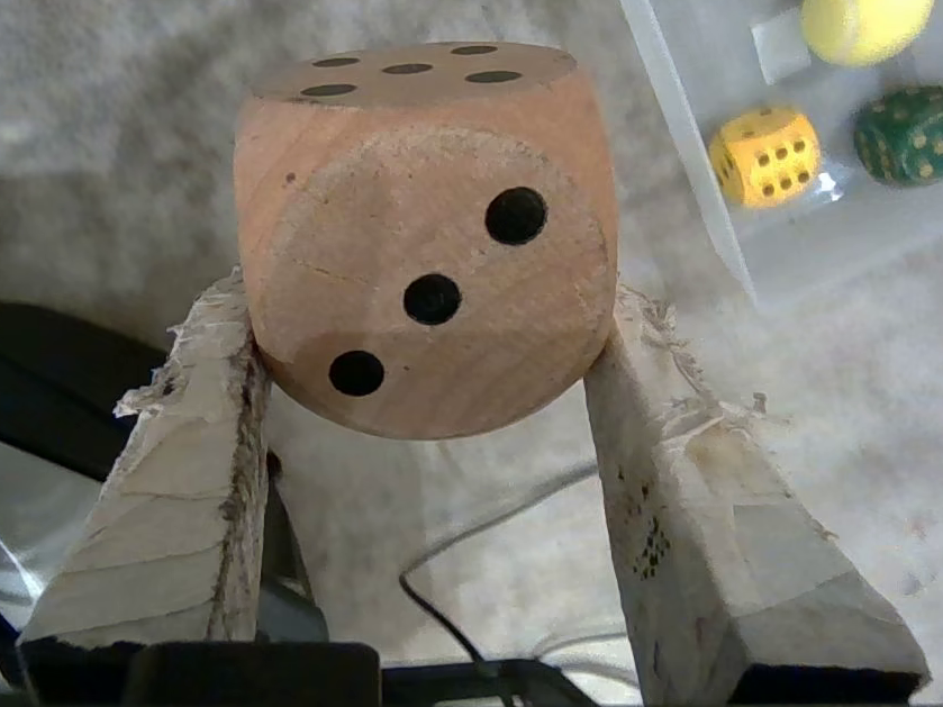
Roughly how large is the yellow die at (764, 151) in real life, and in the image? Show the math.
True size ≈ 6.4 cm
Edges: (748, 111), (784, 201)
Size in the image = √((784 - 748)² + (201 - 111)²) = 97 px
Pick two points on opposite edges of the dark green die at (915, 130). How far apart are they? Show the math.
True size ≈ 6.4 cm
Edges: (903, 89), (930, 183)
Size in the image = √((930 - 903)² + (183 - 89)²) = 98 px
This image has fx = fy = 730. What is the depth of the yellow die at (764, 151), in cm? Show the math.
Depth = focal length · true size / size in the image = 730 · 6.4 / 97 = 48.2 cm
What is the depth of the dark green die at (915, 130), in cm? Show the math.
Depth = focal length · true size / size in the image = 730 · 6.4 / 98 = 47.7 cm
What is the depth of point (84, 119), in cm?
48.3
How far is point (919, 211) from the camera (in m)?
0.47
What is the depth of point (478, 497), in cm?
64.8
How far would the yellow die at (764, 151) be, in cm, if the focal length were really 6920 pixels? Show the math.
Depth = focal length · true size / size in the image = 6920 · 6.4 / 97 = 456.6 cm
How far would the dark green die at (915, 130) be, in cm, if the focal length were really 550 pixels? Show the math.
Depth = focal length · true size / size in the image = 550 · 6.4 / 98 = 35.9 cm
